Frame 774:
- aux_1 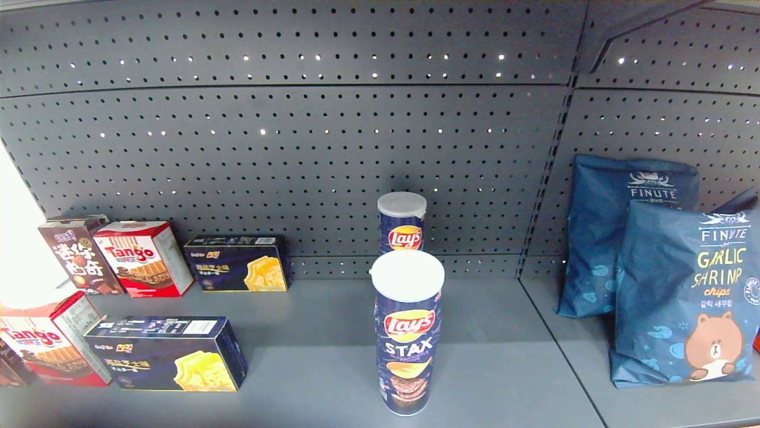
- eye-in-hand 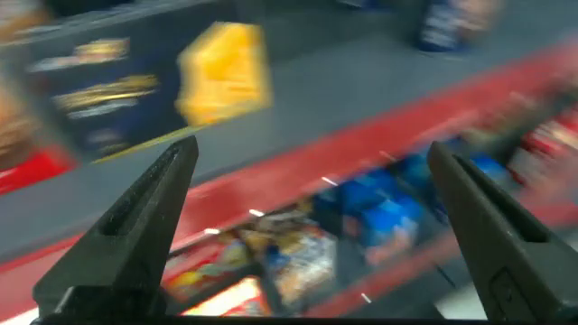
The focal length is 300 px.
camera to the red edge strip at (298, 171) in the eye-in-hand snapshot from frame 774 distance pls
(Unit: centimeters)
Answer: Approx. 24.0 cm
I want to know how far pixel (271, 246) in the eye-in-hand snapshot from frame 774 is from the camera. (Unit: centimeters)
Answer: Approx. 45.3 cm
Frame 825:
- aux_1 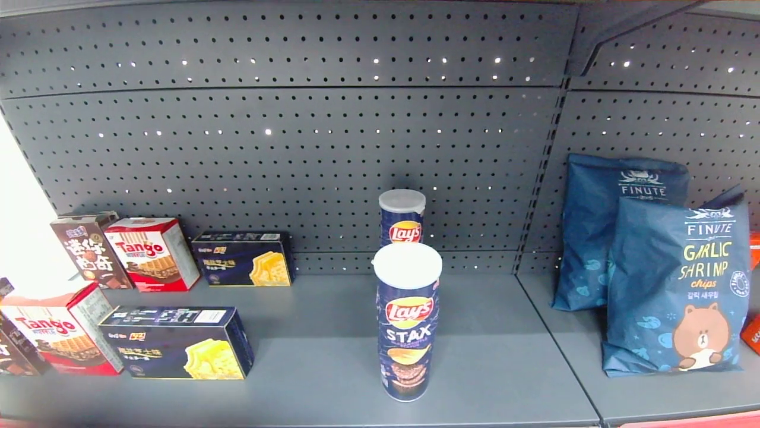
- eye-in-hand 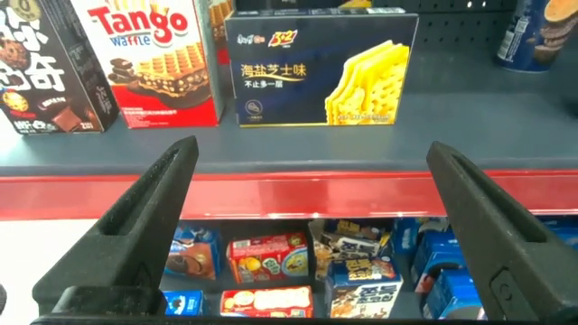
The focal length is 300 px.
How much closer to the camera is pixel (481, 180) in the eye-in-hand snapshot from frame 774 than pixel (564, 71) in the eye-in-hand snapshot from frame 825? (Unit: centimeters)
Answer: 29.1 cm
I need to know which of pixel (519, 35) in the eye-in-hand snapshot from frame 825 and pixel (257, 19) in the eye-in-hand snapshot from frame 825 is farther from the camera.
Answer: Pixel (519, 35) in the eye-in-hand snapshot from frame 825
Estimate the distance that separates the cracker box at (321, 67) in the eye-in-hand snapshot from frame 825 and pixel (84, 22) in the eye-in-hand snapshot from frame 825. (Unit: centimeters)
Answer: Approx. 18.6 cm
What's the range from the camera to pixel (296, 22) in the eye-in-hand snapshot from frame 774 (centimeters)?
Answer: Approx. 39.7 cm
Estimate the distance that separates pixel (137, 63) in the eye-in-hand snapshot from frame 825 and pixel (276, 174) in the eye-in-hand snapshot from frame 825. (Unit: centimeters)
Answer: Approx. 14.1 cm
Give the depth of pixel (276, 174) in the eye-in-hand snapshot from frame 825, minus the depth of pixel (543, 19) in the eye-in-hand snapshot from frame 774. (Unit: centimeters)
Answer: -17.0 cm
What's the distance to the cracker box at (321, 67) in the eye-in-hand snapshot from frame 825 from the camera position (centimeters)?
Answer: Approx. 26.5 cm
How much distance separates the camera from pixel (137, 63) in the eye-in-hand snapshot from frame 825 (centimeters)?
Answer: Approx. 23.1 cm
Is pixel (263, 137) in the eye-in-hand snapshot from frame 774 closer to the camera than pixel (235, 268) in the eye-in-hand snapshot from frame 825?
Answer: Yes
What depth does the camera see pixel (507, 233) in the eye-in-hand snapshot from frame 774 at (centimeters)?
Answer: Approx. 8.0 cm
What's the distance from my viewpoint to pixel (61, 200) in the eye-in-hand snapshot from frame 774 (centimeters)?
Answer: Approx. 21.0 cm
